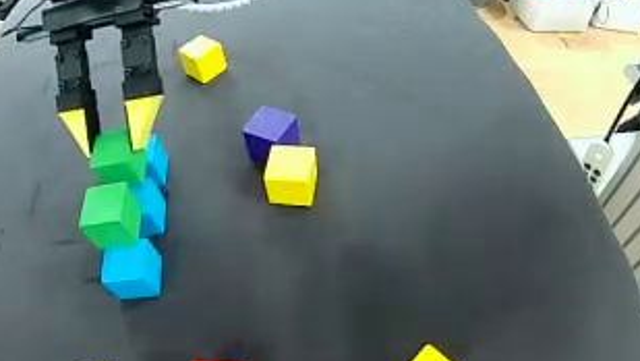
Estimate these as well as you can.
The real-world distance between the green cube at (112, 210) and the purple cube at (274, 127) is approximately 129 mm.
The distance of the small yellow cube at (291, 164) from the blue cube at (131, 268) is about 125 mm.
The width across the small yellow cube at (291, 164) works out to 34 mm.
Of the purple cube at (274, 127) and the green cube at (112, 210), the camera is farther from the purple cube.
